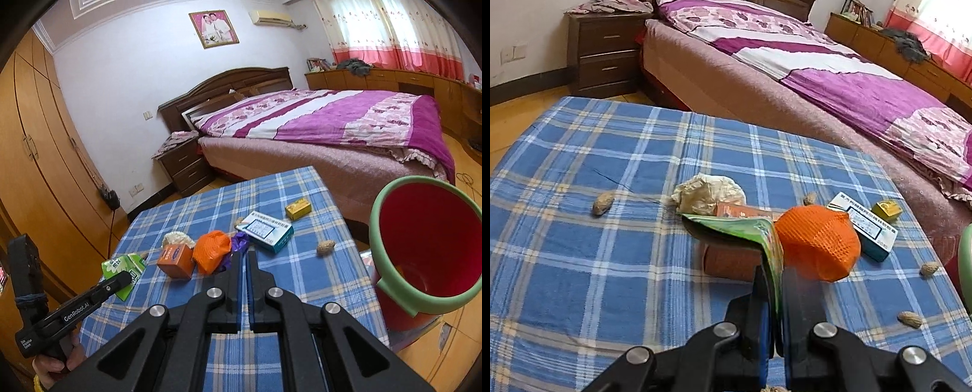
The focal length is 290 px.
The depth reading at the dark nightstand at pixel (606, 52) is 136.4 cm.
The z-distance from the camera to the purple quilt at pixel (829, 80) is 94.9 cm.
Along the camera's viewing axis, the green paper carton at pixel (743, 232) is 9.9 cm out.
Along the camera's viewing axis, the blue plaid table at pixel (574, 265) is 20.4 cm out.
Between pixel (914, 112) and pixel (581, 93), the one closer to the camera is pixel (914, 112).
